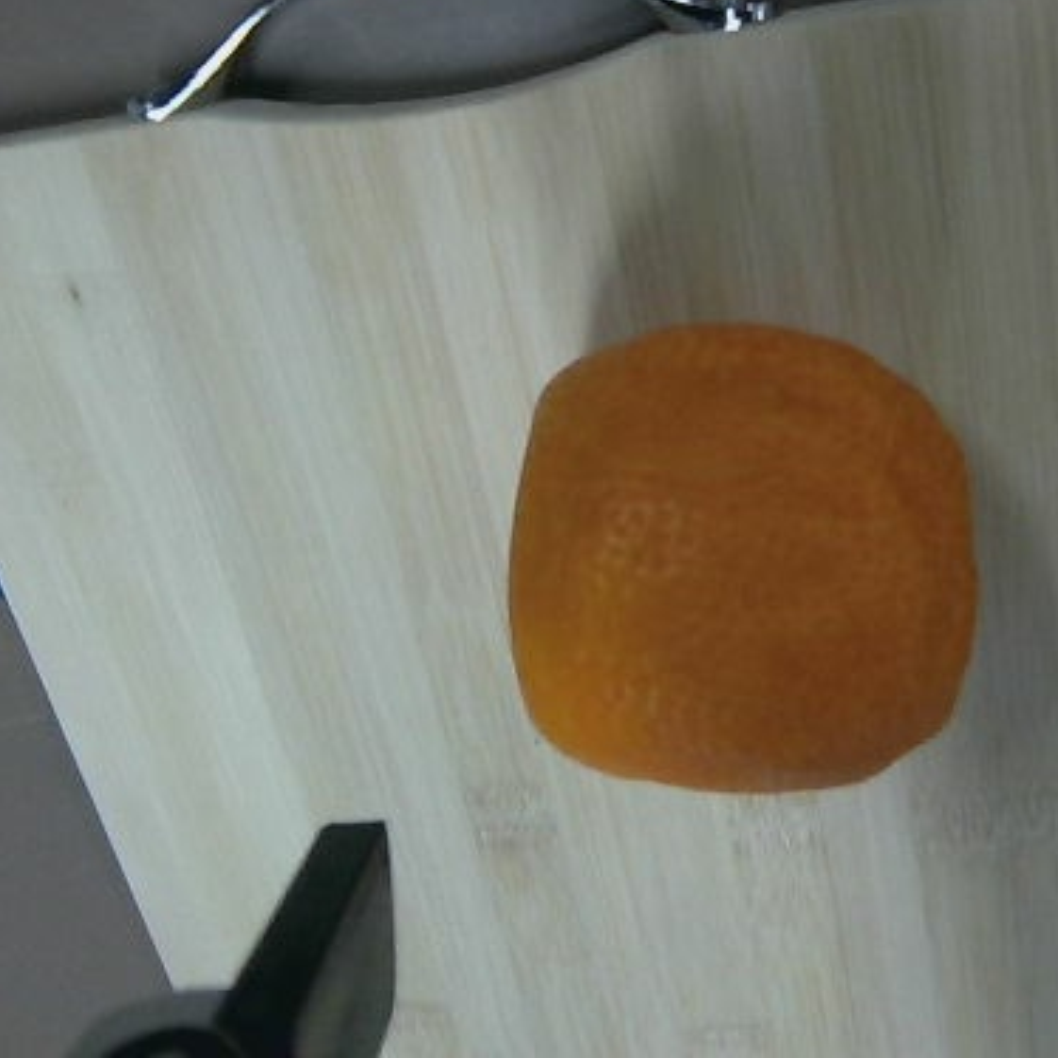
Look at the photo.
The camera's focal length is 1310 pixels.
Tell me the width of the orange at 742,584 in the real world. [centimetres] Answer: ~6.5 cm.
